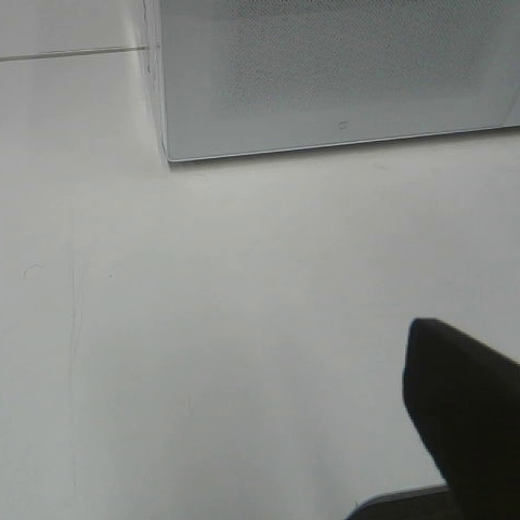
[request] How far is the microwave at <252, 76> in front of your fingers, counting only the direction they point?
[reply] 0.374 m
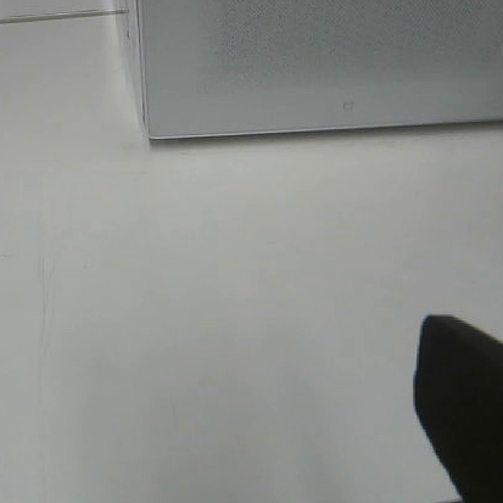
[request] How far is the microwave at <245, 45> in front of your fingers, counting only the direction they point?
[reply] 0.375 m
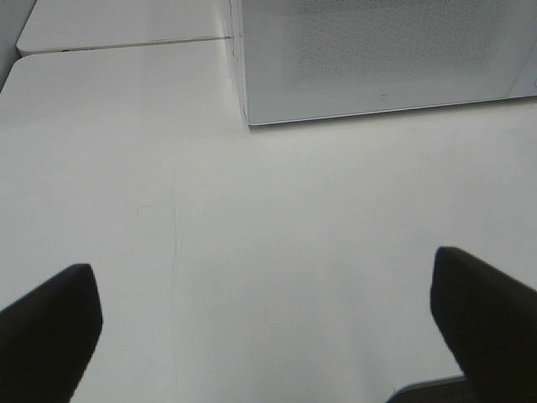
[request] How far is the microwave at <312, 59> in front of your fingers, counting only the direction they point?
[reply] 0.372 m
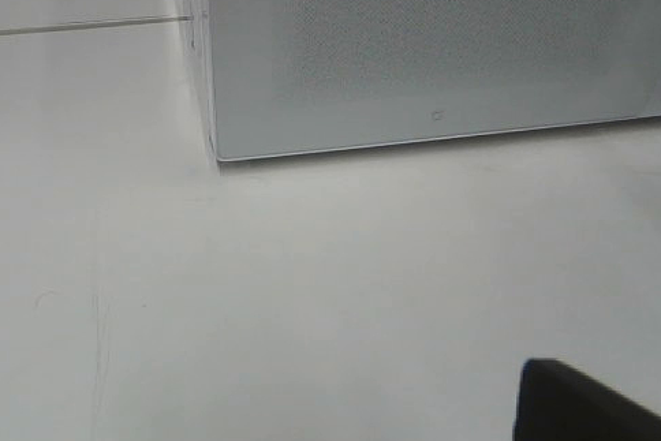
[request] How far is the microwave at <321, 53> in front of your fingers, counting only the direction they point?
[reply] 0.373 m
